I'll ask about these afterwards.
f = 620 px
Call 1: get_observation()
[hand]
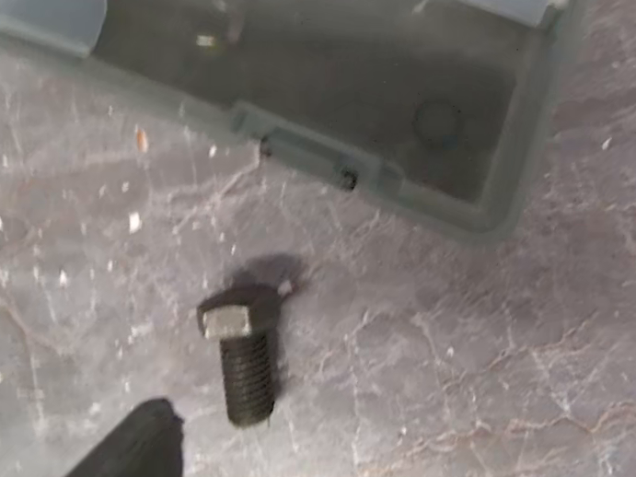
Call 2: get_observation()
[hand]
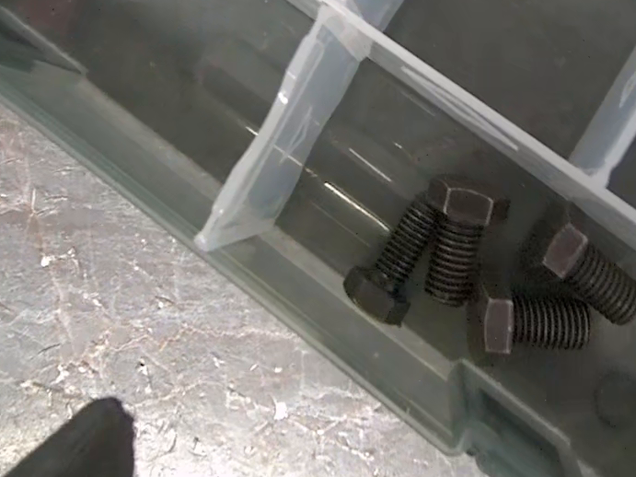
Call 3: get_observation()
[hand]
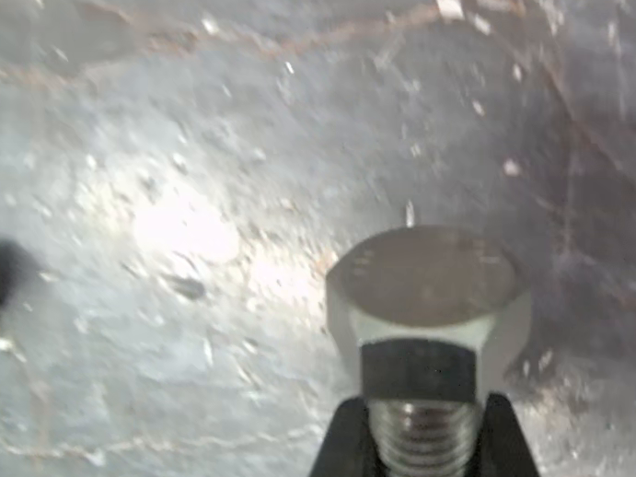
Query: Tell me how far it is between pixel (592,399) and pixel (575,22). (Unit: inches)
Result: 2.8 inches
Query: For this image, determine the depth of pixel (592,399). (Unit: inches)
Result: 4.9 inches
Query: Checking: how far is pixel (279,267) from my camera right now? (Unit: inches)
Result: 5.3 inches
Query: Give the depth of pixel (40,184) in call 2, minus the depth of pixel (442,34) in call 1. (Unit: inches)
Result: 1.4 inches
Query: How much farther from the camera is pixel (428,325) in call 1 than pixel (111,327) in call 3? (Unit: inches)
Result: 1.9 inches
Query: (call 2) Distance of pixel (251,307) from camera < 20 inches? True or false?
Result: true
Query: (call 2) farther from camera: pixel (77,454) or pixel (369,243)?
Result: pixel (369,243)
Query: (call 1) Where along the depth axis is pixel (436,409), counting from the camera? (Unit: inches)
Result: 7.7 inches
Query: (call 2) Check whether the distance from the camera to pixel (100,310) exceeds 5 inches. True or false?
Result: true
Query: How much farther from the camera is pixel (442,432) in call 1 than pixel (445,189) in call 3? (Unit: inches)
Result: 2.9 inches
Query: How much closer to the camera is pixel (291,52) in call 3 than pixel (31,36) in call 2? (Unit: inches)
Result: 3.8 inches
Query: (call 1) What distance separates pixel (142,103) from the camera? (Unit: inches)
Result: 8.3 inches
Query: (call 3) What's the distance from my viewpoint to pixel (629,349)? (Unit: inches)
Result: 4.8 inches
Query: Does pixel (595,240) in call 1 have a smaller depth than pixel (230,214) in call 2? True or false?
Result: false
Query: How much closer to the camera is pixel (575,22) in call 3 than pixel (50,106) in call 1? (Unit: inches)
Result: 4.5 inches
